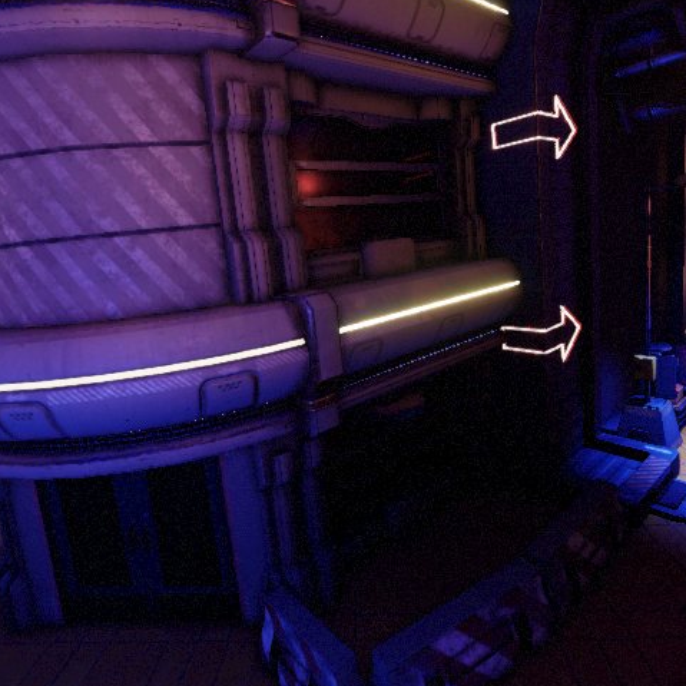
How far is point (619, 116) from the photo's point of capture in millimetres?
10875

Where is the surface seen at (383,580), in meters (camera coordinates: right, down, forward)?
(0.62, 3.70, 7.58)

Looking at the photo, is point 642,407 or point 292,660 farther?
point 642,407

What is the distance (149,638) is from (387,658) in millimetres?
3748

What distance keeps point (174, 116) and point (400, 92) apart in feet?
13.2

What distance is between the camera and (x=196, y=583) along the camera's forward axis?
7.02 m

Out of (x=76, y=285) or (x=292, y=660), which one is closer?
(x=76, y=285)

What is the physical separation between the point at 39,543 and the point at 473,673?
244 inches

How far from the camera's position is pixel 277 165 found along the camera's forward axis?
582 cm

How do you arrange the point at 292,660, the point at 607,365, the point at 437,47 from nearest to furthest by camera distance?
1. the point at 292,660
2. the point at 437,47
3. the point at 607,365

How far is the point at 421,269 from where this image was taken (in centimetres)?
787

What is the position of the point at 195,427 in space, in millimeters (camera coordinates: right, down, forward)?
(-1742, 966, 5437)

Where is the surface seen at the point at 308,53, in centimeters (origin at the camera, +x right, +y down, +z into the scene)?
(-44, -364, 545)

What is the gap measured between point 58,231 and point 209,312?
204 cm

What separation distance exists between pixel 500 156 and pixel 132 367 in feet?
23.8

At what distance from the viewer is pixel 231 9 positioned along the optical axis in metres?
4.79

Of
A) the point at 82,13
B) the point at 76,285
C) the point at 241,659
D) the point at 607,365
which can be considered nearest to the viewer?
the point at 82,13

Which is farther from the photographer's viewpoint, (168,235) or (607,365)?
(607,365)

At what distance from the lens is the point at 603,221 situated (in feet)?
35.6

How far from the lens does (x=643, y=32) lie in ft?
30.3

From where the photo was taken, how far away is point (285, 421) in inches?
229

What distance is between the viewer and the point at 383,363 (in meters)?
7.06

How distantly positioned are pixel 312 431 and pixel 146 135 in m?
4.08
